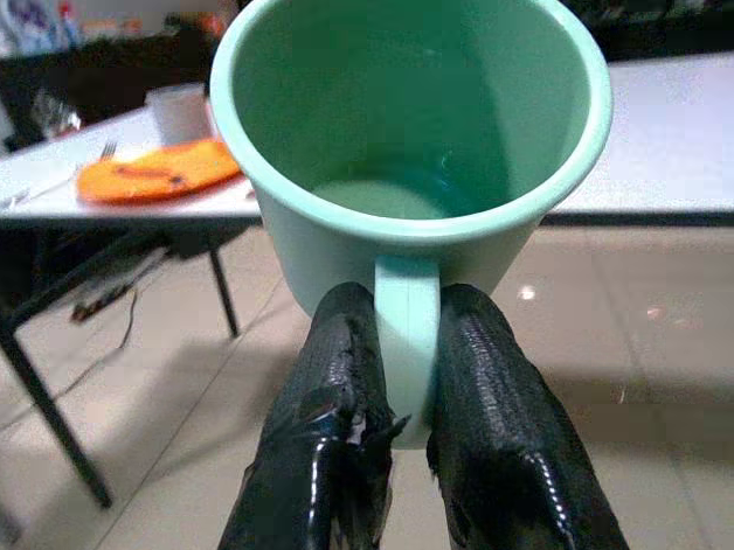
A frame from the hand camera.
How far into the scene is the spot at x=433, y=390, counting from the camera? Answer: About 3.1 in.
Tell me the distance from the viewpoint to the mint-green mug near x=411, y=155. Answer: About 6.4 in from the camera.
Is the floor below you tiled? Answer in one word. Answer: Yes
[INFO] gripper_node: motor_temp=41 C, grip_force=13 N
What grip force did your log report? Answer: 13 N
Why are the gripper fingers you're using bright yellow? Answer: They're black, not yellow.
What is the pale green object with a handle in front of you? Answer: It is a mug.
